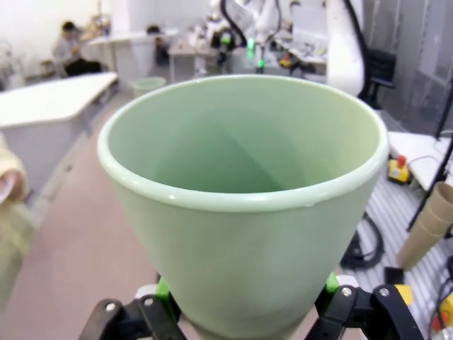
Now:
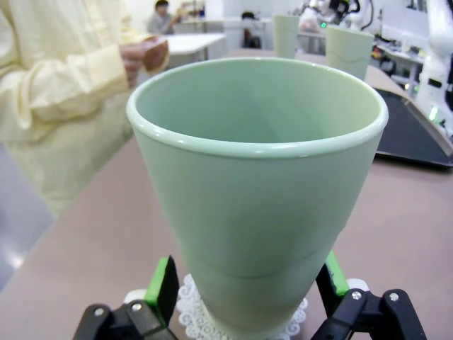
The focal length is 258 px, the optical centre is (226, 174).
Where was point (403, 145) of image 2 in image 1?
hidden
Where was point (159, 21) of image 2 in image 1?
[64, 46]
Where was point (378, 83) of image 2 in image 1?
hidden
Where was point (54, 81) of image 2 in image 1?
out of view
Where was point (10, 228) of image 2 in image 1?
out of view
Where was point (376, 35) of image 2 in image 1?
[287, 40]
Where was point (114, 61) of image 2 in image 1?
out of view
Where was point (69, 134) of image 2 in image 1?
out of view
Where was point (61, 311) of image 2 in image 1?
out of view
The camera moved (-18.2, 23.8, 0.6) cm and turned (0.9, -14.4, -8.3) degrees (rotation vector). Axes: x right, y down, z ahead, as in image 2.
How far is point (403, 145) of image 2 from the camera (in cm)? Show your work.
In image 1: hidden, so can't triangulate
Depth by eye: about 35.3 cm
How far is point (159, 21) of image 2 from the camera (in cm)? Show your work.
In image 1: (64, 46)
Lens distortion: too large to triangulate
Depth by eye: about 288.8 cm
